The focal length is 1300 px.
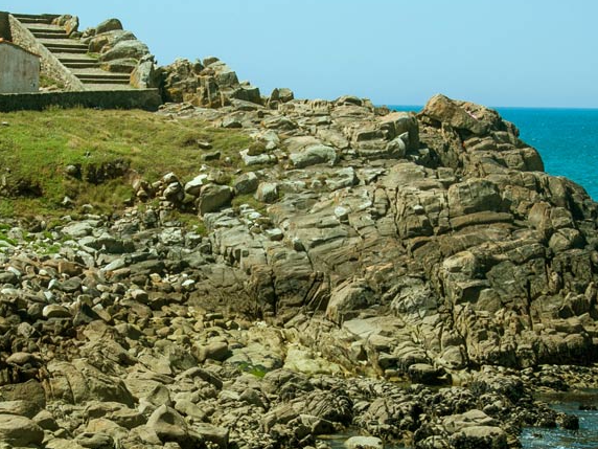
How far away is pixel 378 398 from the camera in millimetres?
35894

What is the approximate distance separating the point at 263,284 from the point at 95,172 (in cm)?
992

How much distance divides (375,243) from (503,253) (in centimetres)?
423

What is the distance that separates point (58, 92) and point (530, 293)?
2438 cm

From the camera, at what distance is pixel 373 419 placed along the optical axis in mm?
34713

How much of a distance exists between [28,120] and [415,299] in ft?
65.9

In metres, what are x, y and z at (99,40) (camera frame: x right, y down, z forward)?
(-10.15, -9.38, 65.84)

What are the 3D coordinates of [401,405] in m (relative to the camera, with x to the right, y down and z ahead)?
(2.77, 4.88, 35.08)

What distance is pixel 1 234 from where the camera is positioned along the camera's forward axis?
4336 cm

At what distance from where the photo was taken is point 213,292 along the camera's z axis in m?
42.1

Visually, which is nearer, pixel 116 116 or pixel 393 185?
pixel 393 185

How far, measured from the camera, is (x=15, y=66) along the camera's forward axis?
2249 inches

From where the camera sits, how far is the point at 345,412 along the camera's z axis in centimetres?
3508

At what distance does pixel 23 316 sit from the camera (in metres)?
36.0

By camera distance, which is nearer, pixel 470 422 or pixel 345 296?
pixel 470 422

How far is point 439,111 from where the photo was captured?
185 feet

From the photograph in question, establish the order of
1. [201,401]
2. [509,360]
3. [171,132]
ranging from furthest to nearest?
[171,132] > [509,360] > [201,401]

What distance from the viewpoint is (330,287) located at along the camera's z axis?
42503 millimetres

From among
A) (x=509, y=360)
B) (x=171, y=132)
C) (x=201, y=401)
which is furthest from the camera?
(x=171, y=132)

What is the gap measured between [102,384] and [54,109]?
83.5 ft

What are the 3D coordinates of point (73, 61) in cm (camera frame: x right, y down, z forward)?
(-1112, -806, 6368)

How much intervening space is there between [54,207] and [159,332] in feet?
34.3
